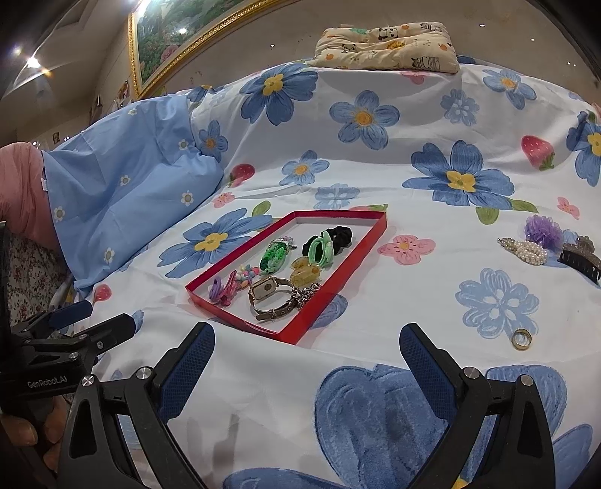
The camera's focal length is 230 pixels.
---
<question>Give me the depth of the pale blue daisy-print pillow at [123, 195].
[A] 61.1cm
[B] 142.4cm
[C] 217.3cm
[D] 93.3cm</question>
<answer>[A] 61.1cm</answer>
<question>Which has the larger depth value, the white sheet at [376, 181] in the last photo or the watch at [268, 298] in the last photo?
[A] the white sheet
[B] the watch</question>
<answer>[A] the white sheet</answer>
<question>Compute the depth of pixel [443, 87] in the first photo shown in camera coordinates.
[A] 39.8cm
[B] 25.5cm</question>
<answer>[A] 39.8cm</answer>
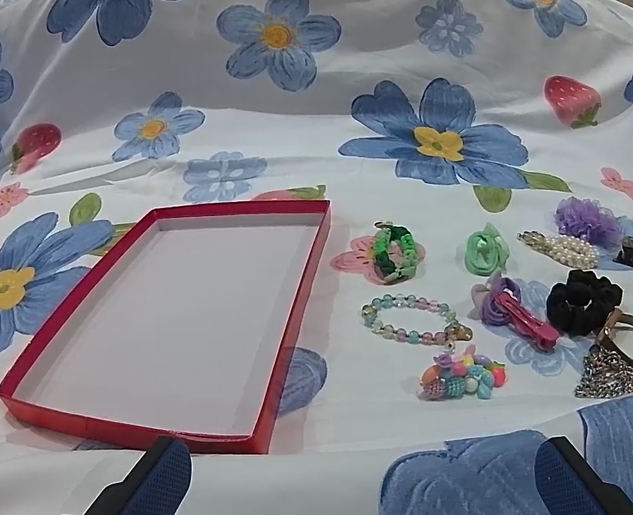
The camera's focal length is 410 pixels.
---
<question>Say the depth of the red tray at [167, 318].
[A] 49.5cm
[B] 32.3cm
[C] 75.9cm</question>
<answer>[B] 32.3cm</answer>
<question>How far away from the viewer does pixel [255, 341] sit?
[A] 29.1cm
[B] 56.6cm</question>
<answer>[A] 29.1cm</answer>
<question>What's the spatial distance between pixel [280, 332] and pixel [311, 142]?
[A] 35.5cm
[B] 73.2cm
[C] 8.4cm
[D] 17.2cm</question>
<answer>[A] 35.5cm</answer>
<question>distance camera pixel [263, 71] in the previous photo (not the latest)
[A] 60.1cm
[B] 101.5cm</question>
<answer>[A] 60.1cm</answer>
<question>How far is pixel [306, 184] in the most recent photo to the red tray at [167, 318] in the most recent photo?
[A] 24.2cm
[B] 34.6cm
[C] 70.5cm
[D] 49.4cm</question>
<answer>[A] 24.2cm</answer>
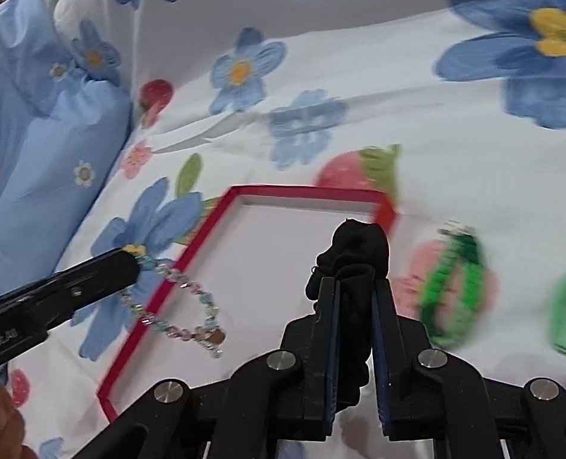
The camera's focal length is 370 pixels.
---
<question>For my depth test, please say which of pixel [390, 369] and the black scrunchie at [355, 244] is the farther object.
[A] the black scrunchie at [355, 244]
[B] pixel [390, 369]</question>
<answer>[A] the black scrunchie at [355, 244]</answer>
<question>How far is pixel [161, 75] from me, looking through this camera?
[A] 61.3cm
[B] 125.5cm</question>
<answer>[A] 61.3cm</answer>
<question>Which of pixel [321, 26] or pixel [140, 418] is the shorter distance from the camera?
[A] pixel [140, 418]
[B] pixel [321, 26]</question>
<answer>[A] pixel [140, 418]</answer>
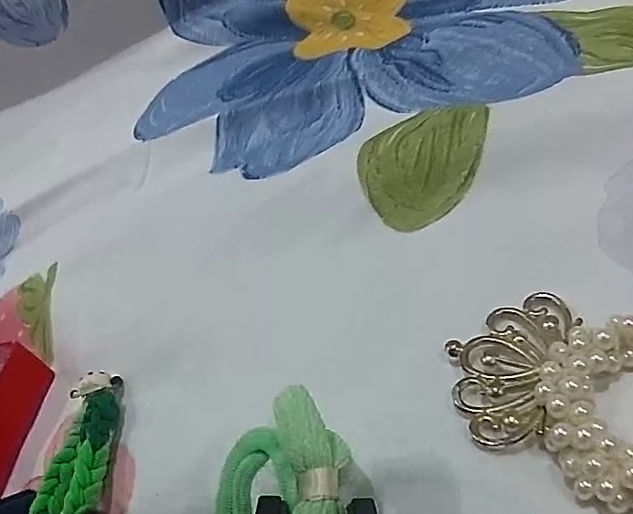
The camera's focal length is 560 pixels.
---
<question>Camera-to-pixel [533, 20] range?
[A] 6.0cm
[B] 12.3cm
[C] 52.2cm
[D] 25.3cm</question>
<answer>[D] 25.3cm</answer>
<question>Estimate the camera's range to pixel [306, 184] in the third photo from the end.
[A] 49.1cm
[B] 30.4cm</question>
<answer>[A] 49.1cm</answer>
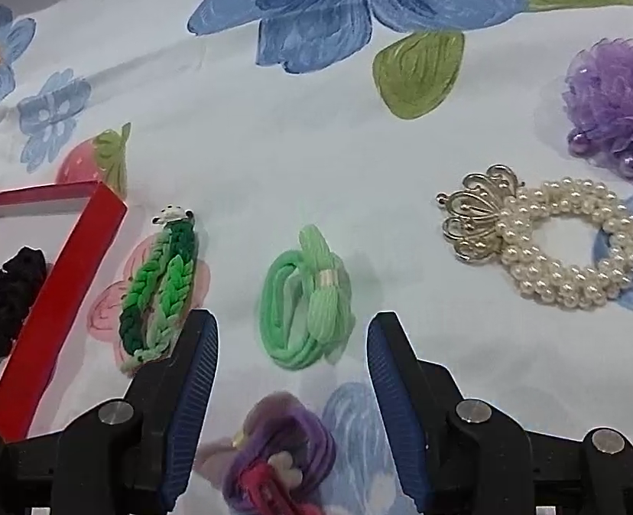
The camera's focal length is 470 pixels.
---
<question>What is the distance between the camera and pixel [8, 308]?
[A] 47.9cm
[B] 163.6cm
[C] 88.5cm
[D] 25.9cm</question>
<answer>[D] 25.9cm</answer>
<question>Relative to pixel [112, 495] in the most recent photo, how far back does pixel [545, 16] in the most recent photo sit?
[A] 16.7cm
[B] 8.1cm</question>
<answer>[A] 16.7cm</answer>
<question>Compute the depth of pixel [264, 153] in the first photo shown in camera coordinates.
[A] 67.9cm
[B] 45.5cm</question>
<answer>[A] 67.9cm</answer>
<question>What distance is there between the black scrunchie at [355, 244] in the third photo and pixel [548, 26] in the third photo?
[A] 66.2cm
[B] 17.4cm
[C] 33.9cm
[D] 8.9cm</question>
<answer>[C] 33.9cm</answer>
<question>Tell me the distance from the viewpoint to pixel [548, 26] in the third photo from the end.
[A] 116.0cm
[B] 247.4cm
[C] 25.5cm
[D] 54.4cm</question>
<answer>[C] 25.5cm</answer>
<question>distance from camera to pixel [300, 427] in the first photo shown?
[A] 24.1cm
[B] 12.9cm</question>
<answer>[B] 12.9cm</answer>
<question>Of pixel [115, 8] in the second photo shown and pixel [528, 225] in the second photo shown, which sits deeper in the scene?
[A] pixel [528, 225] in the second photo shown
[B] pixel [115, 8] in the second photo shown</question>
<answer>[B] pixel [115, 8] in the second photo shown</answer>
